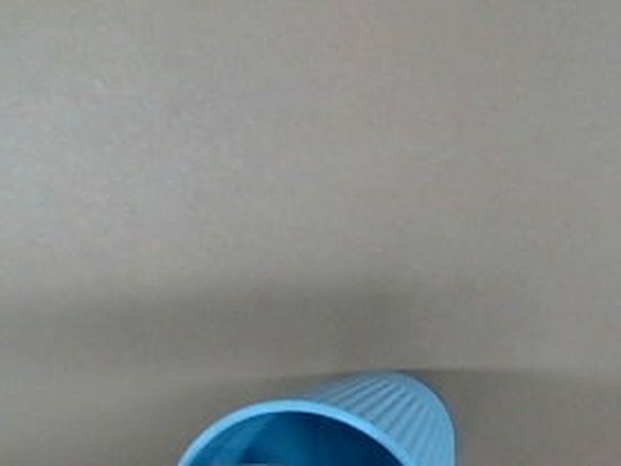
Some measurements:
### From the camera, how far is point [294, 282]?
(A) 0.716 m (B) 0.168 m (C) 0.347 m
C

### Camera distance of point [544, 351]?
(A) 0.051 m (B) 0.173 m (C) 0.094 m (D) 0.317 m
D

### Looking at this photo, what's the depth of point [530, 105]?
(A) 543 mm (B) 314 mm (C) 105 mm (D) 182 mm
B

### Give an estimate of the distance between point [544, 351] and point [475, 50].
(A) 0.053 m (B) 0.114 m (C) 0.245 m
B

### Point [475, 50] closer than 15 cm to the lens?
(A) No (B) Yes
A

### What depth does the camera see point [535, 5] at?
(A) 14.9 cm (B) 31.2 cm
B

